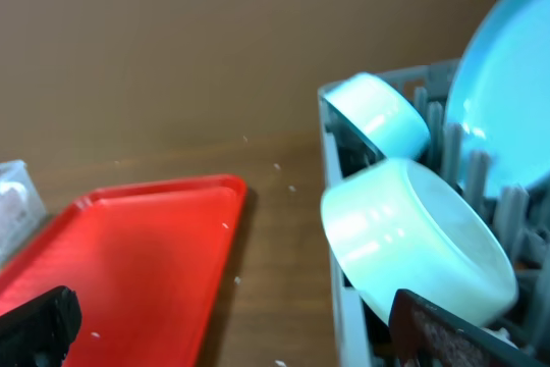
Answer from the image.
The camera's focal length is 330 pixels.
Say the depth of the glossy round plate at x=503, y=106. 310mm, roughly.
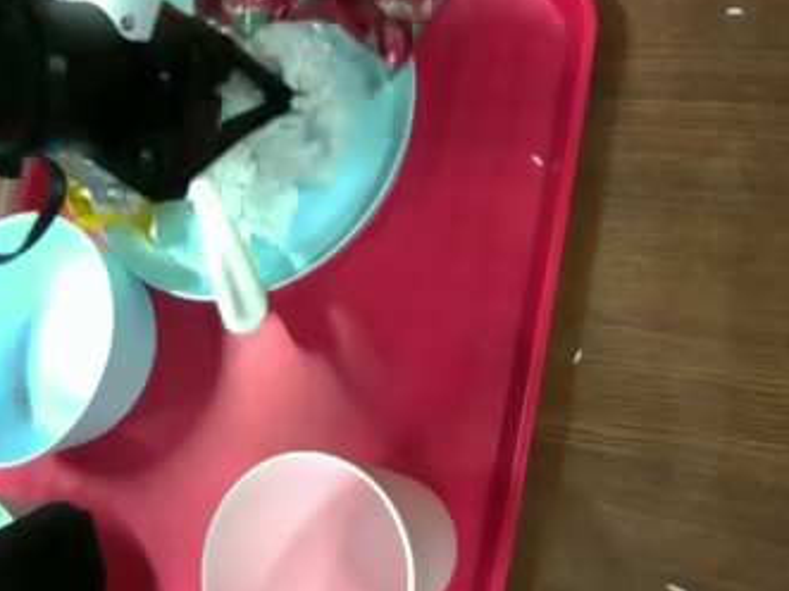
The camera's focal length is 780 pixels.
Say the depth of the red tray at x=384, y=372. 343mm, roughly.
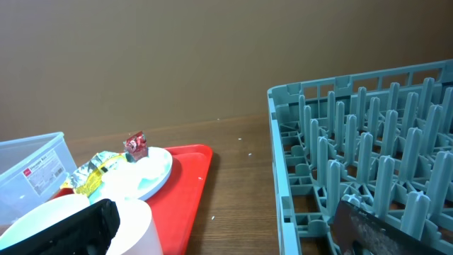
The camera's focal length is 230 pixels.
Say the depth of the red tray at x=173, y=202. 376mm, roughly.
